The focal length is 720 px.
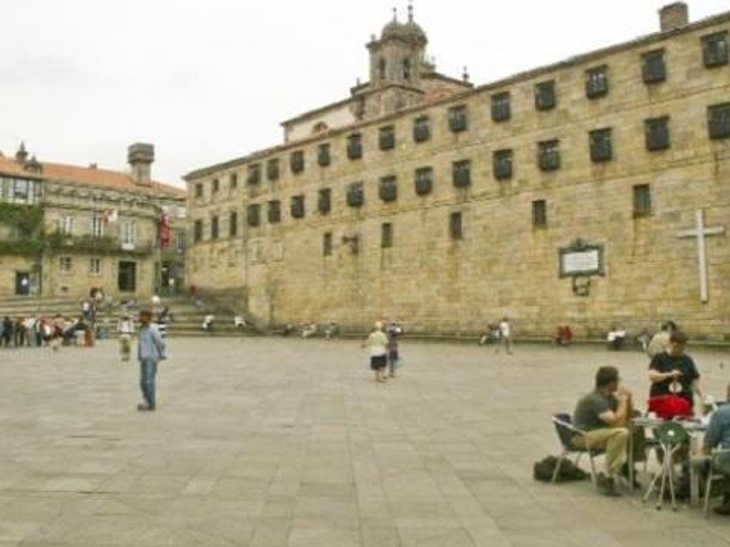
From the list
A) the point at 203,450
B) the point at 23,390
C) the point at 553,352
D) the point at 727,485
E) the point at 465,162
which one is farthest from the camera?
the point at 465,162

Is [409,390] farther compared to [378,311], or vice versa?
[378,311]

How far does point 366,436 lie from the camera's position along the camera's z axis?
9774 mm

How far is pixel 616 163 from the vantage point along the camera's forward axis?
29263 millimetres

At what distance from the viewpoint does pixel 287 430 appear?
1017cm

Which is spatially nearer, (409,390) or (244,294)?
(409,390)

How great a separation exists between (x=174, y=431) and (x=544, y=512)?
557 centimetres

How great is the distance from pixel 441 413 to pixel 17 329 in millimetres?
27487

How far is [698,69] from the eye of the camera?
27066 millimetres

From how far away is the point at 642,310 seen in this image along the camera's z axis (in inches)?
1105

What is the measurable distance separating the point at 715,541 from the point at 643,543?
1.88 feet

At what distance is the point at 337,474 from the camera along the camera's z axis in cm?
747

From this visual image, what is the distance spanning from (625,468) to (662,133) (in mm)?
23394

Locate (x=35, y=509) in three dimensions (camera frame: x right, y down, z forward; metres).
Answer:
(-2.76, 1.98, 5.96)

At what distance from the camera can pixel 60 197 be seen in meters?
51.2

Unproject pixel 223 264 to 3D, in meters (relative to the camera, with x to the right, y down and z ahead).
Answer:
(-9.71, -0.64, 48.73)

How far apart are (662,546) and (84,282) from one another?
51.6 m

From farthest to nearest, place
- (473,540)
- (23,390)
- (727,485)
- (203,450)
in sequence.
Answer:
(23,390) → (203,450) → (727,485) → (473,540)

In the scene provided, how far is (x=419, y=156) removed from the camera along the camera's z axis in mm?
36617

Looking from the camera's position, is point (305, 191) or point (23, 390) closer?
point (23, 390)

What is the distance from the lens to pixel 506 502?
6.53m

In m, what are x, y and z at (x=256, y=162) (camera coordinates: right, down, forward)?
(-7.13, -7.33, 46.78)

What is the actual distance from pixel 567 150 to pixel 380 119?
11.4 meters
